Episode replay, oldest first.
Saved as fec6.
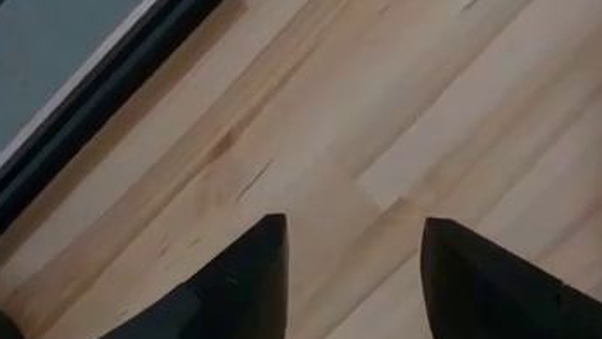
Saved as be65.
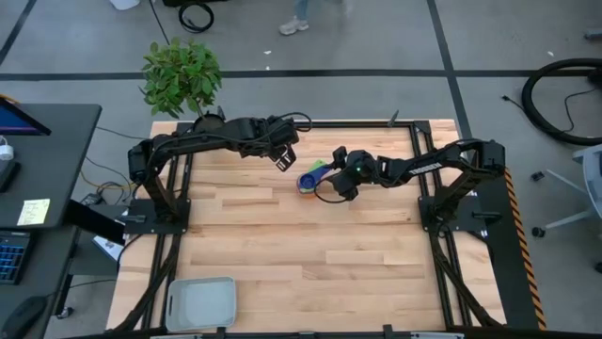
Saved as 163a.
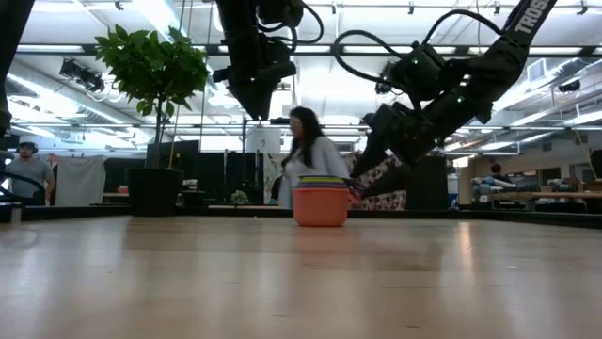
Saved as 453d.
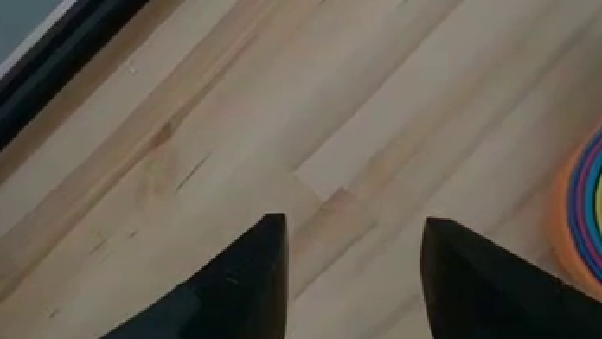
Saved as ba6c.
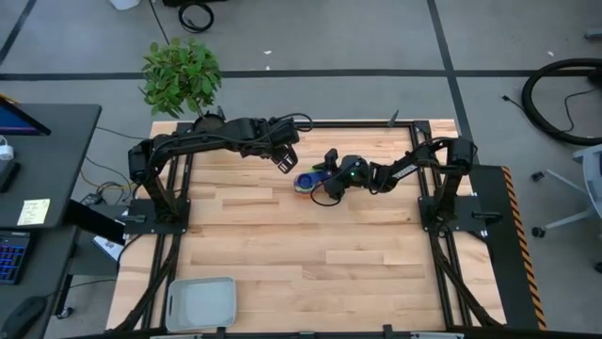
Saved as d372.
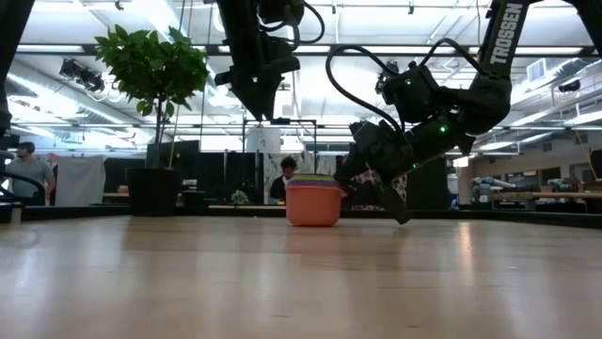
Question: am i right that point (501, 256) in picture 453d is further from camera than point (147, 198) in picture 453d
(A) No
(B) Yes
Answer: A

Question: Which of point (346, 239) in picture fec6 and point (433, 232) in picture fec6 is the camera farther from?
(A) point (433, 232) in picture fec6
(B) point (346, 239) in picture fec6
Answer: B

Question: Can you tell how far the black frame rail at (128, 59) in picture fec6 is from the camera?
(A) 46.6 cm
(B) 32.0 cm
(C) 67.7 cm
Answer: B

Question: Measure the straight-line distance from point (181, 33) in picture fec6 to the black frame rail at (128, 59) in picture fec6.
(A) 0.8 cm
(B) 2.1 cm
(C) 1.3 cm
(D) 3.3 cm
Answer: D

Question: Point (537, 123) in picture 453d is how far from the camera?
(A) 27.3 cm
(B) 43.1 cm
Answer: A

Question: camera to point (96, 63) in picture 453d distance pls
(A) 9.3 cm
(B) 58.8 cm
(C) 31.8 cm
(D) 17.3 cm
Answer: C

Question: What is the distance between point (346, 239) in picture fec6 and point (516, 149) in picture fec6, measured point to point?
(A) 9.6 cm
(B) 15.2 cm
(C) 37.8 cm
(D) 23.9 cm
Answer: A

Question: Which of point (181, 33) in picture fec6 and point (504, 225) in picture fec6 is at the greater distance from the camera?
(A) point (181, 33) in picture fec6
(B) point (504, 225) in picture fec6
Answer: A

